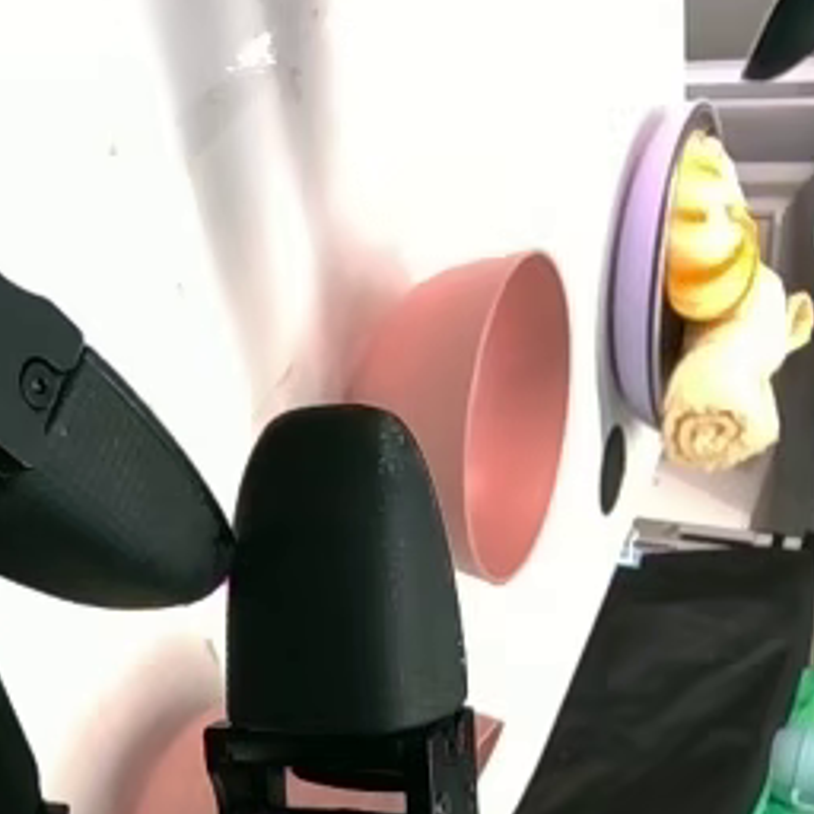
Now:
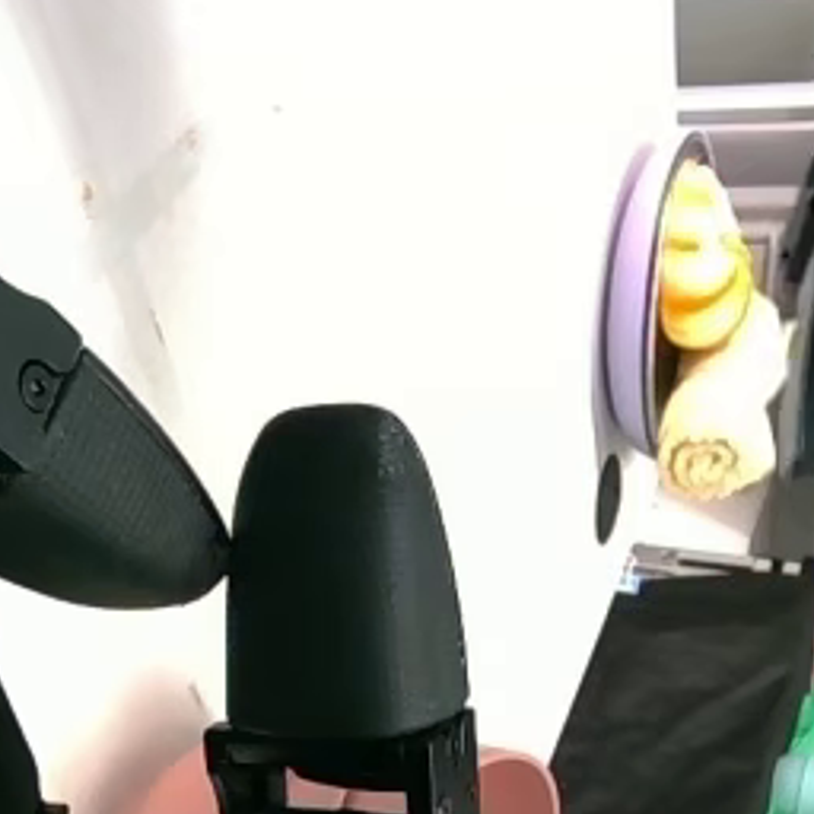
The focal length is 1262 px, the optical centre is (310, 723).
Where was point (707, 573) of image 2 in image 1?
[708, 548]
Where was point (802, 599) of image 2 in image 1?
[803, 573]
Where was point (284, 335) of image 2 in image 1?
[300, 298]
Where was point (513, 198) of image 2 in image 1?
[524, 167]
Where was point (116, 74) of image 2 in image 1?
[141, 35]
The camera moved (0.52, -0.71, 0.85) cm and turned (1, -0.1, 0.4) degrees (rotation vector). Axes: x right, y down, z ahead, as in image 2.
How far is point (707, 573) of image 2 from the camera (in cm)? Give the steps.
Match in image 1: (708, 548)
Lens distortion: small
With the camera's turn undone = (708, 548) rotated by (-1, 0.1, -0.4) degrees = (708, 568)
Shift in y = 568 − 573 = -5 px, too small to triangulate
Estimated depth ≈ 108.5 cm
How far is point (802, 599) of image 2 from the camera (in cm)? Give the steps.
Match in image 1: (803, 573)
Lens distortion: small
With the camera's turn undone = (803, 573) rotated by (-1, 0.1, -0.4) degrees = (804, 592)
Shift in y = 592 − 599 = -7 px, too small to triangulate
Estimated depth ≈ 106.9 cm
